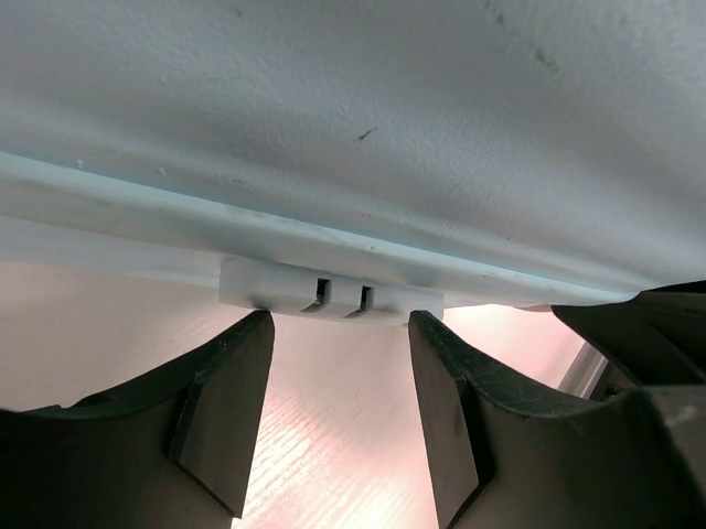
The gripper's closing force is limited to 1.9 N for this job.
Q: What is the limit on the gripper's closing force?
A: The closing force is limited to 1.9 N.
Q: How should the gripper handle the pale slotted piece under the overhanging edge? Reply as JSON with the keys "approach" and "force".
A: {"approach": "line up one finger on each side of the piece and close slowly, keeping clear of the panel above", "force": "gentle"}
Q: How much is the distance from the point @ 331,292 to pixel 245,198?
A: 5.0 centimeters.
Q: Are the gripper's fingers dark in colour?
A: Yes, the gripper's fingers are dark.
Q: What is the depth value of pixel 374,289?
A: 14.2 centimeters.
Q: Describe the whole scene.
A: A large, pale, lightly textured panel fills the top of the view, with a ridge along its lower edge. Beneath the ridge is a pale piece with two dark slots, and two dark gripper fingers reach up towards it from below. Behind them is a light surface with a bright, pinkish glow.
